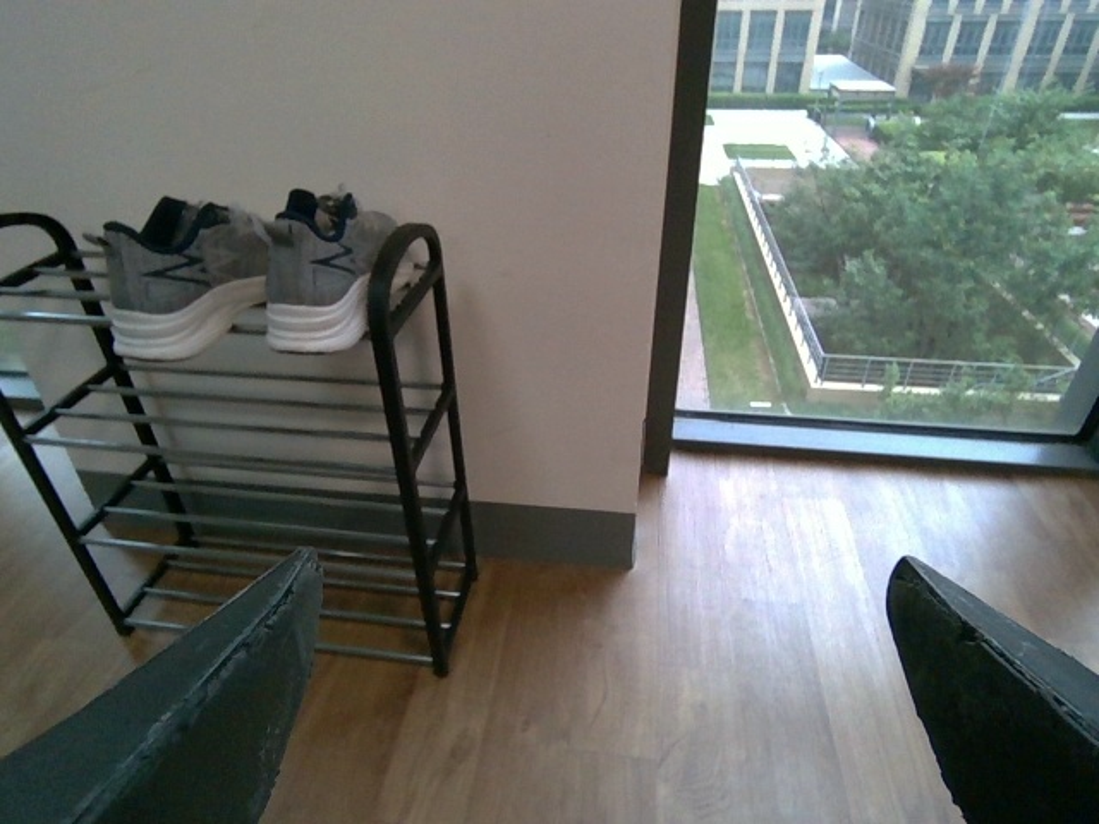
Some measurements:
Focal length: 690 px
What's the straight distance from the black-framed shoe rack located at (189, 524) over to the grey sneaker located at (184, 273)? Use centimeters.
=> 58.9 centimeters
Is the grey sneaker located at (184, 273)'s width under 30 centimeters?
=> yes
Looking at this photo, is the grey sneaker located at (184, 273) or the black-framed shoe rack located at (189, 524) farther from where the picture was taken?
=> the black-framed shoe rack
